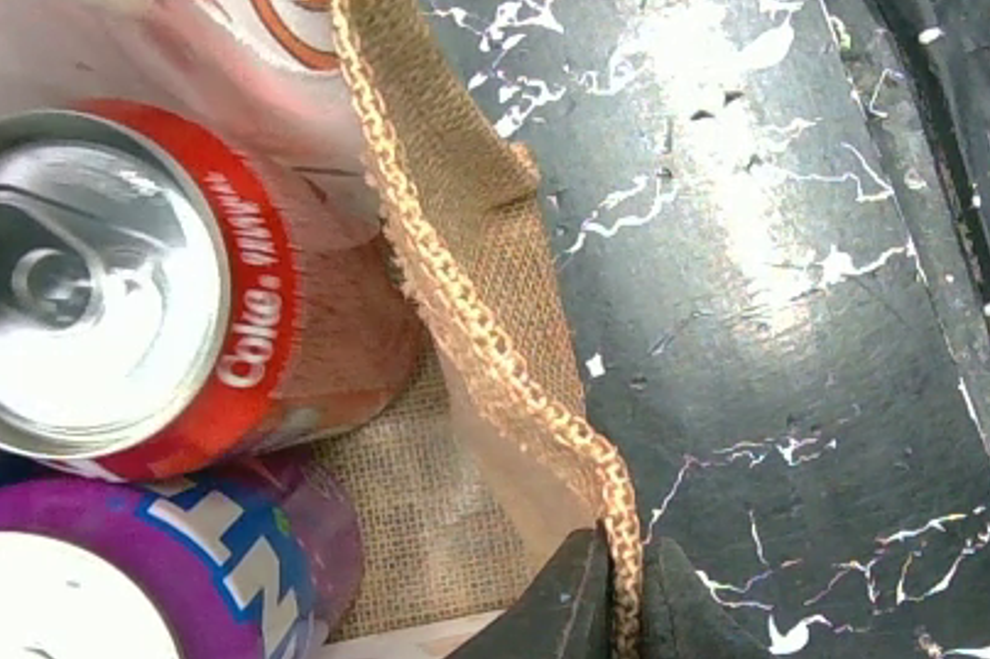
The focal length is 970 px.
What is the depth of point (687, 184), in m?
0.268
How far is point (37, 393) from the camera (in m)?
0.141
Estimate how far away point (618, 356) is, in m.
0.271
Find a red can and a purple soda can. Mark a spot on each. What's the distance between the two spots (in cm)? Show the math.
Red can: pixel (167, 312), depth: about 14.1 cm
Purple soda can: pixel (62, 594), depth: about 15.3 cm
Gap across the image: about 4.9 cm
Depth gap = 15.3 - 14.1 = 1.2 cm
Distance = sqrt(gap across the image^2 + depth gap^2) = sqrt(4.9^2 + 1.2^2) = 5.0 cm
